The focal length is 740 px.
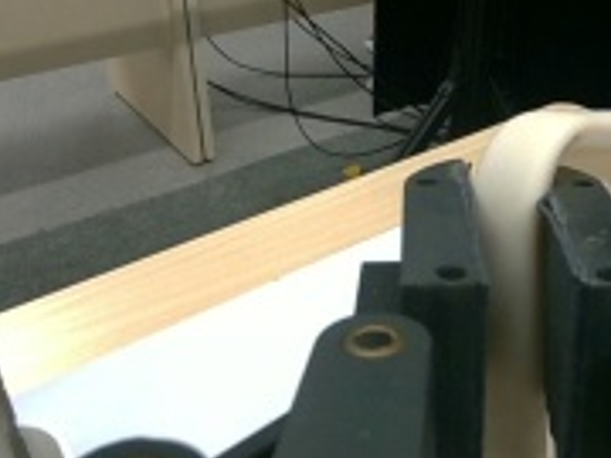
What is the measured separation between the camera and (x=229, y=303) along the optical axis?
18.26 inches

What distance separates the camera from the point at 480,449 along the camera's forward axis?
83 millimetres

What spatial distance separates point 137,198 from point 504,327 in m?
1.77

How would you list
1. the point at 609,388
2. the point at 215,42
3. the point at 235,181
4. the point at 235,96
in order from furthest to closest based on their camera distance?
the point at 215,42, the point at 235,96, the point at 235,181, the point at 609,388

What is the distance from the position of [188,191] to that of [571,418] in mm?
1783

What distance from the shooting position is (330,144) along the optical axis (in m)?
1.98

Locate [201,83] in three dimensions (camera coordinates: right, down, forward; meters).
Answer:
(-0.240, -0.353, 1.819)

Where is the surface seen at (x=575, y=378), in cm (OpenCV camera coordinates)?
(2.9, 1.6, 7.7)

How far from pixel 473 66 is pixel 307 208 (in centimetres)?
106.1

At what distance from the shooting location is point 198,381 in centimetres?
41.5

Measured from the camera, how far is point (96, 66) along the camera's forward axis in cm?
244.4

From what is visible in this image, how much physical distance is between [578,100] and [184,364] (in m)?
1.17

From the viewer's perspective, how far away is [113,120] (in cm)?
214.3

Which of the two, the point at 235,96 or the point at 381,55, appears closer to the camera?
the point at 381,55

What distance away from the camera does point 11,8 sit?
5.045 feet

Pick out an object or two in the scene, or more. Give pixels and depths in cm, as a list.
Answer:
- phone case (602,147): 12.1 cm

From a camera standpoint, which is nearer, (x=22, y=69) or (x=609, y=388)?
(x=609, y=388)

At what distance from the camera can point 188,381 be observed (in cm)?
41.5
